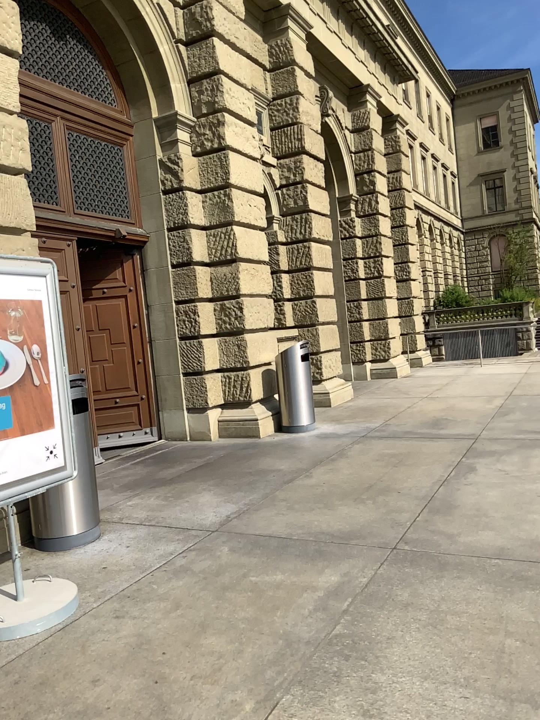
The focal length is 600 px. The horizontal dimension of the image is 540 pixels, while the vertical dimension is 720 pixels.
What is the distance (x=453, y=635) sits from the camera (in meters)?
2.80

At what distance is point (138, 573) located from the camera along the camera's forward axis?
12.5ft

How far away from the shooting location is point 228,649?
9.25 feet

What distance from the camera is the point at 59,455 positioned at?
371 centimetres

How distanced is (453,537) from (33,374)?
2.82 meters

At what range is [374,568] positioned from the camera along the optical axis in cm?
358

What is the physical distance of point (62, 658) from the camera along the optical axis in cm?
287

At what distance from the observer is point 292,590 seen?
11.0ft

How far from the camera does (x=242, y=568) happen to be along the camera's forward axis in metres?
3.72

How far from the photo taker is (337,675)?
255 centimetres

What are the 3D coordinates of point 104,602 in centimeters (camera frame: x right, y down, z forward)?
(-94, 143, 344)

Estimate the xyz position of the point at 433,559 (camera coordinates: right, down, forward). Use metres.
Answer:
(0.99, 1.25, 3.62)

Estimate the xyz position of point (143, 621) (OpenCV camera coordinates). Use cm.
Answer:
(-66, 142, 317)

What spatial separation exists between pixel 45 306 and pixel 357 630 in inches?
98.0
